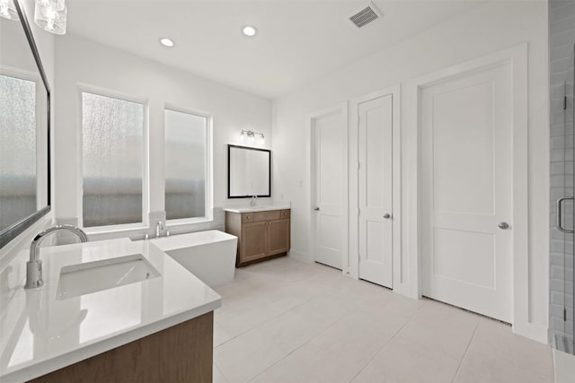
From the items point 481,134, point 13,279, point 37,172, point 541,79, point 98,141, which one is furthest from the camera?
point 98,141

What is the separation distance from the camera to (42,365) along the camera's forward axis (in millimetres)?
566

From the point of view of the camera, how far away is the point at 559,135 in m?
1.87

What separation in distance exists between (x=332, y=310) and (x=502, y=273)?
157 centimetres

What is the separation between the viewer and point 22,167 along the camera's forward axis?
1092 mm

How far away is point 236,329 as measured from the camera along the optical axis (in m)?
2.14

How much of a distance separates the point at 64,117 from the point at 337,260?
3.77m

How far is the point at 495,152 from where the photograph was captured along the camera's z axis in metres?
2.28

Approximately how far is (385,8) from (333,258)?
120 inches

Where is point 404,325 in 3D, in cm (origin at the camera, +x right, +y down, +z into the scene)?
(104, 118, 221)

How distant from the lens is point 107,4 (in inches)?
90.7

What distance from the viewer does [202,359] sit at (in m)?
0.86

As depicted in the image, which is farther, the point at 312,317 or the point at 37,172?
the point at 312,317

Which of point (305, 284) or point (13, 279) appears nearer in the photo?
point (13, 279)

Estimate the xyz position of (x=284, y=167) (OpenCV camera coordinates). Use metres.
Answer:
(-0.06, -0.43, 4.43)

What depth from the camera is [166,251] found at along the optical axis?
2.71 metres

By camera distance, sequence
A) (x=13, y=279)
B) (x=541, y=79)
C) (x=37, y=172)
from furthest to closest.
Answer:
(x=541, y=79)
(x=37, y=172)
(x=13, y=279)

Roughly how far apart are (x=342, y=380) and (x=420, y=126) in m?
2.48

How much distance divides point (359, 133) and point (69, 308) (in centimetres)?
319

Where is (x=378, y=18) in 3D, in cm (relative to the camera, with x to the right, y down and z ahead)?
(90, -171, 246)

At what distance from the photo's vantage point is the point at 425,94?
272 centimetres

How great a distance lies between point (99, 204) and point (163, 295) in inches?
111

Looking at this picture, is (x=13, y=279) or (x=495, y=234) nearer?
(x=13, y=279)
